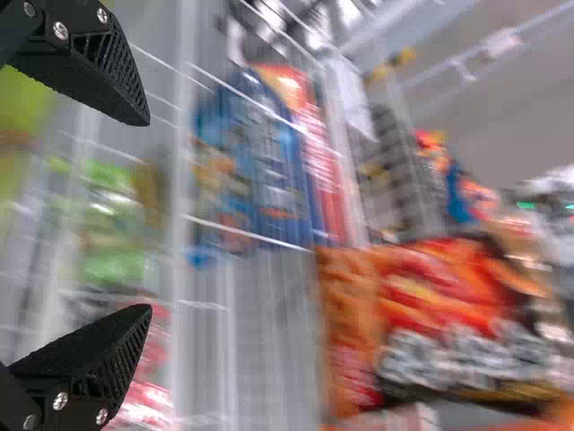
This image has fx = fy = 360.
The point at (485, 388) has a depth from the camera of 272 mm.
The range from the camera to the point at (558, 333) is 280 mm.
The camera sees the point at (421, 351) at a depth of 282 mm.
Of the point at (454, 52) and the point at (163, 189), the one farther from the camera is the point at (454, 52).
